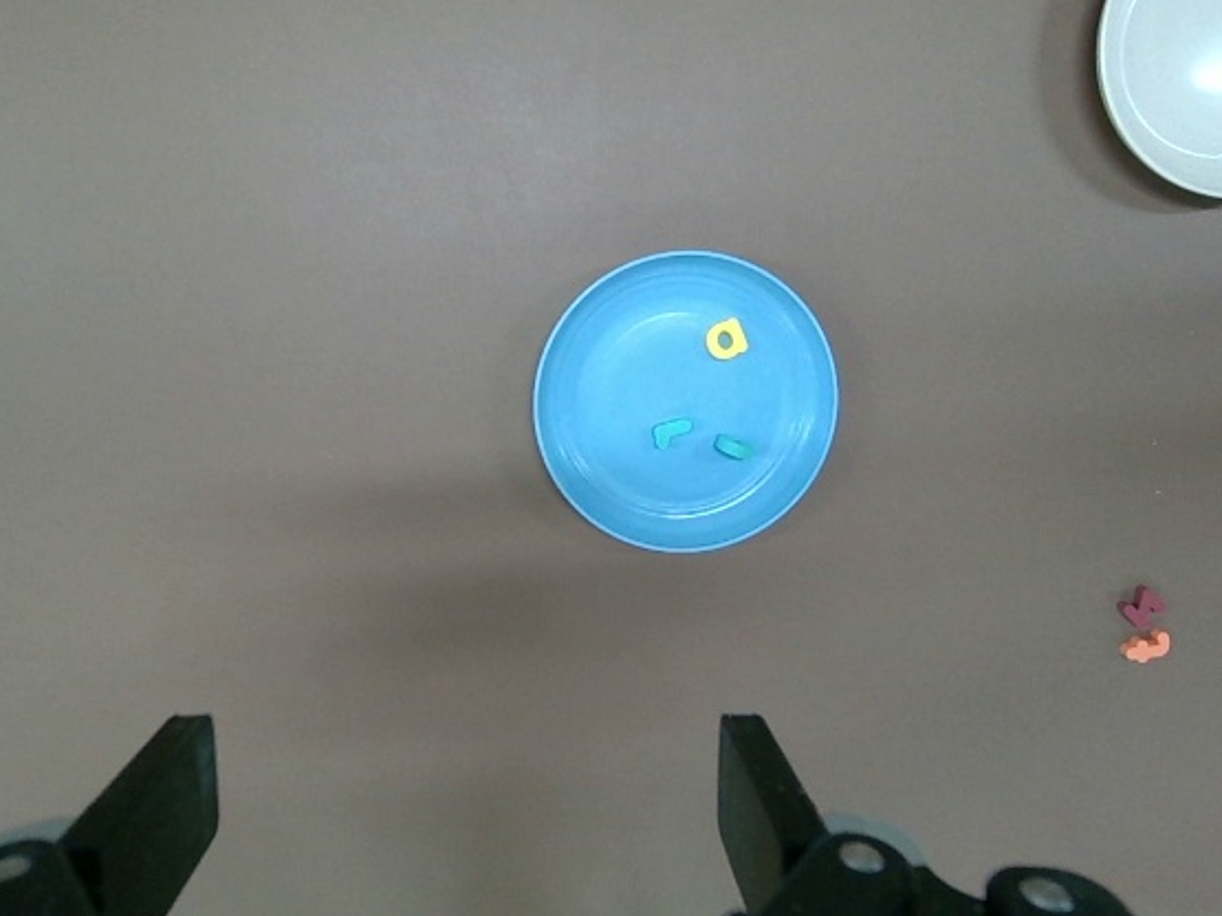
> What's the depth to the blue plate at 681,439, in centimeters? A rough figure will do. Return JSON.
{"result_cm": 57}
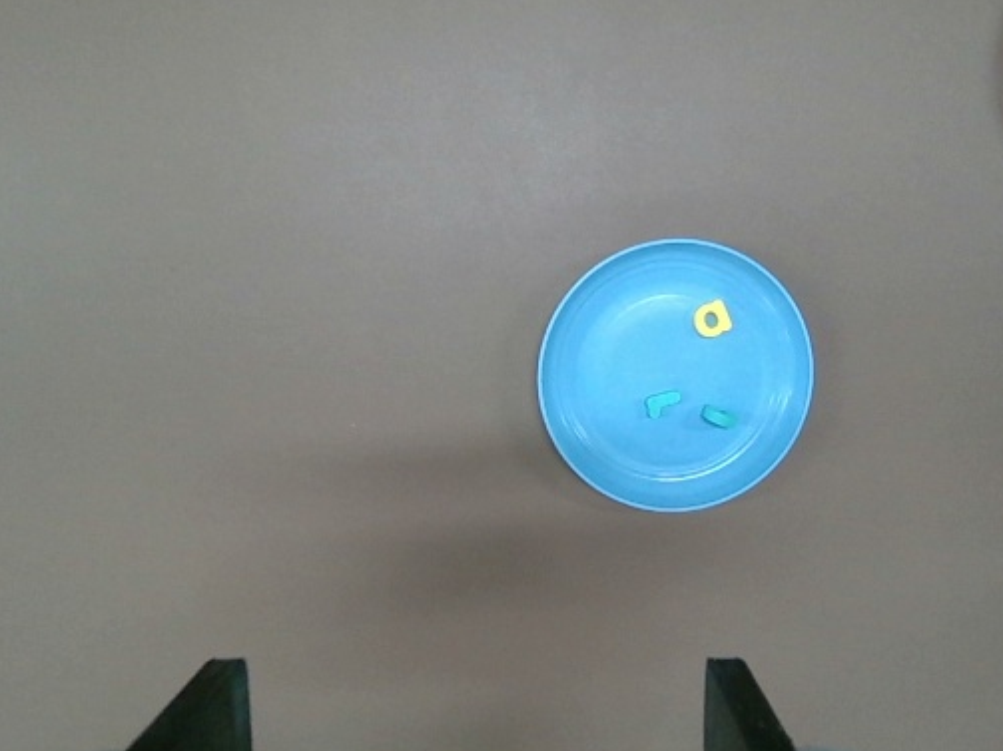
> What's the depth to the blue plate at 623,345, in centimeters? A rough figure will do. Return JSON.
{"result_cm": 56}
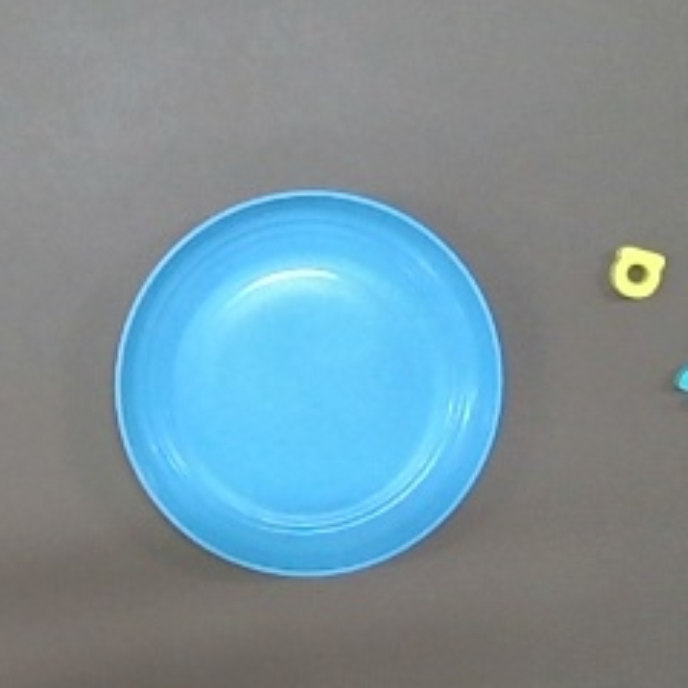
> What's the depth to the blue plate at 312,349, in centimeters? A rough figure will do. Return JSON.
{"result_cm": 58}
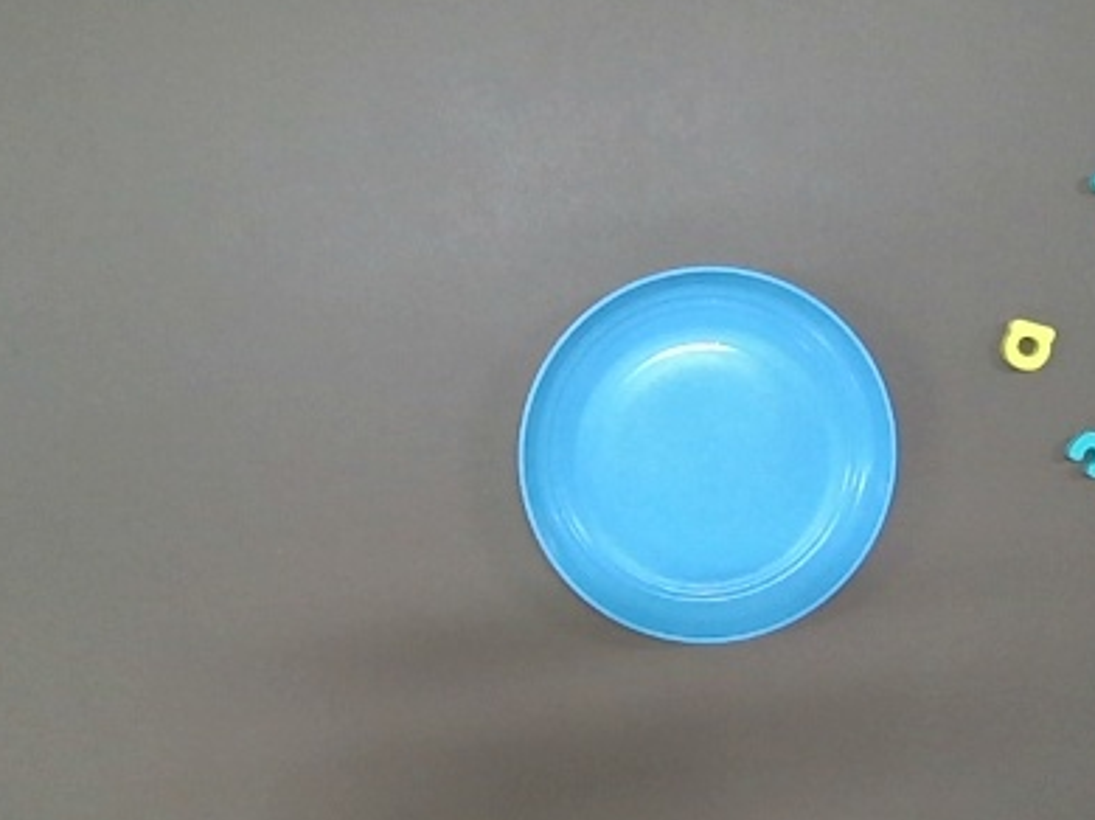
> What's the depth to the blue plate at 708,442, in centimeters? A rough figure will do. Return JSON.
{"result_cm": 58}
